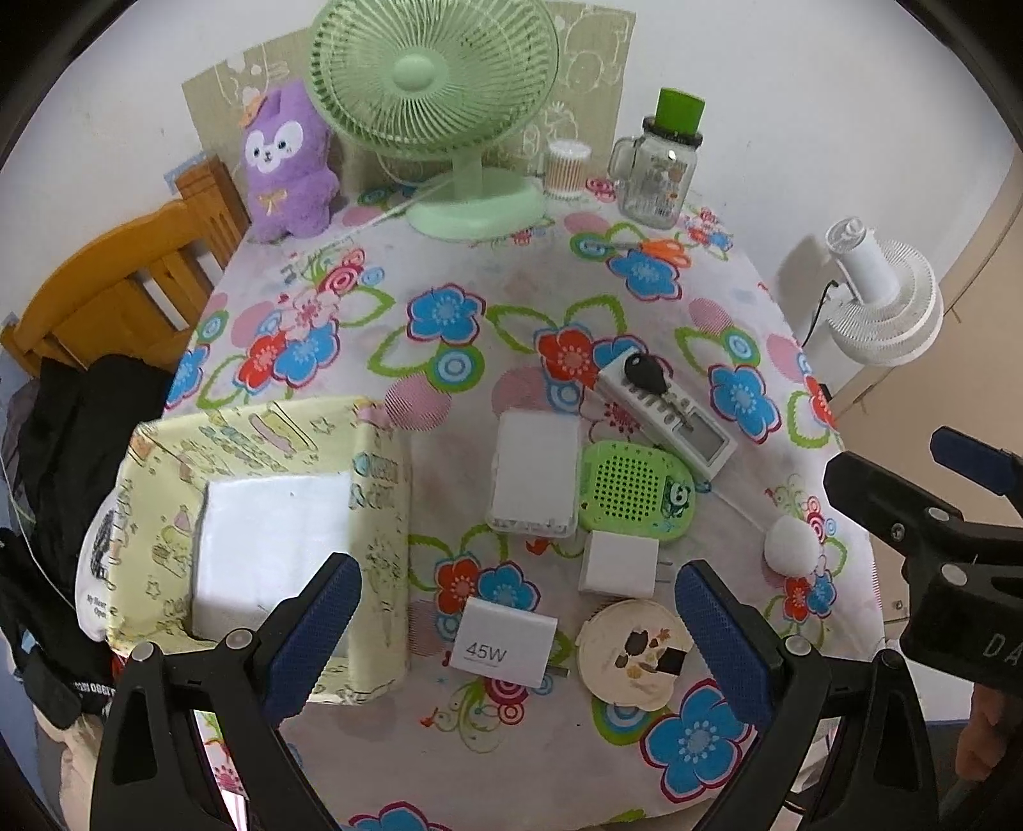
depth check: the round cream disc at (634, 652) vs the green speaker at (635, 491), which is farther green speaker
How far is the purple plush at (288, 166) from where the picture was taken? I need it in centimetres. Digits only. 31.9
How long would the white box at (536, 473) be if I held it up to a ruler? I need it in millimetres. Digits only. 85
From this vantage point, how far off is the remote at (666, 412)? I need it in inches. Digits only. 11.2
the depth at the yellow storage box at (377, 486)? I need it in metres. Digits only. 0.190
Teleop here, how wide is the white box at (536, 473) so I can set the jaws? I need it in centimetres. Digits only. 5.5
